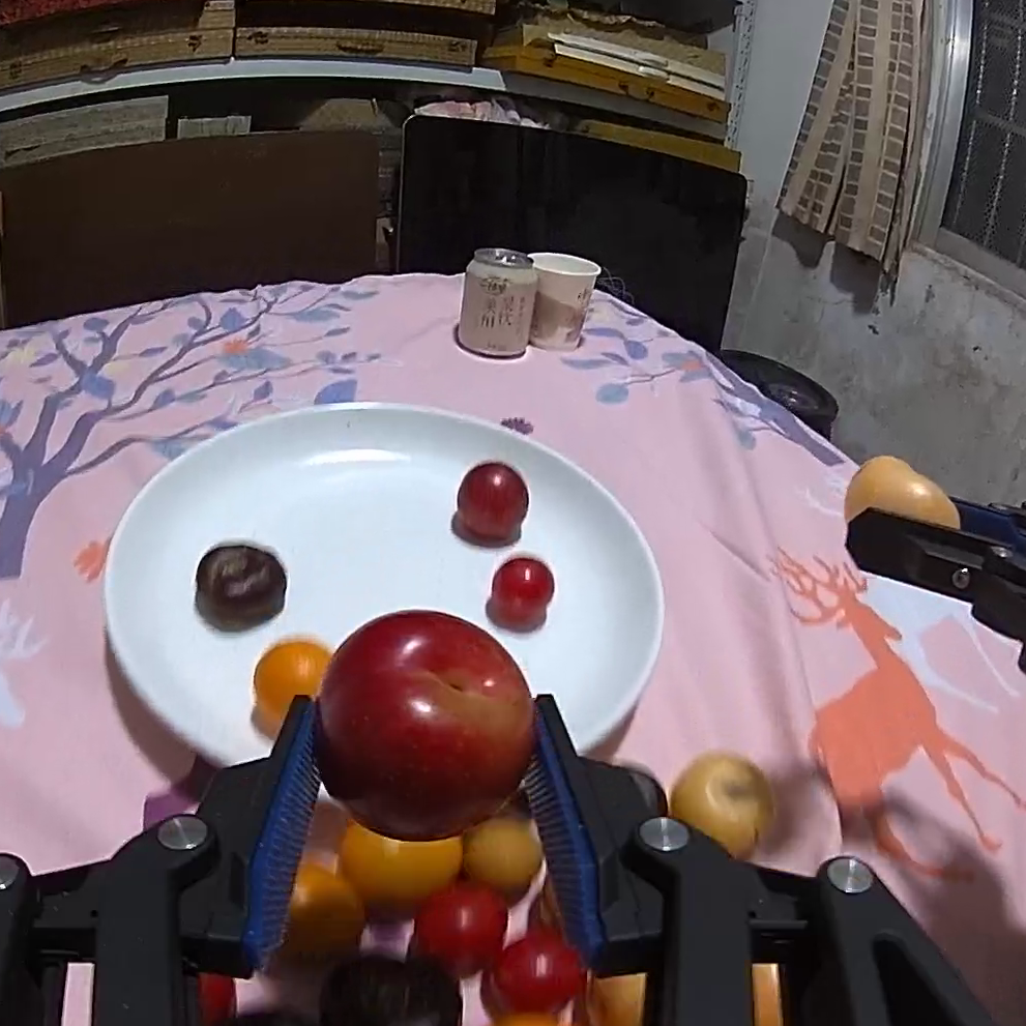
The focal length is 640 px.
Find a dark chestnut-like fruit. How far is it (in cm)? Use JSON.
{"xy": [239, 585], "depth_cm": 27.0}
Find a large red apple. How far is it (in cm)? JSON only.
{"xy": [426, 725], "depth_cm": 9.5}
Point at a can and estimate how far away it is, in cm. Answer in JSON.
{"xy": [498, 302], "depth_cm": 52.1}
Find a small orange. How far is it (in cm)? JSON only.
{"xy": [291, 675], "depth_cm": 22.2}
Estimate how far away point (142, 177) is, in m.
1.050
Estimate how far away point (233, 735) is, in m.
0.223
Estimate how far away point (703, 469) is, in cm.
42.3
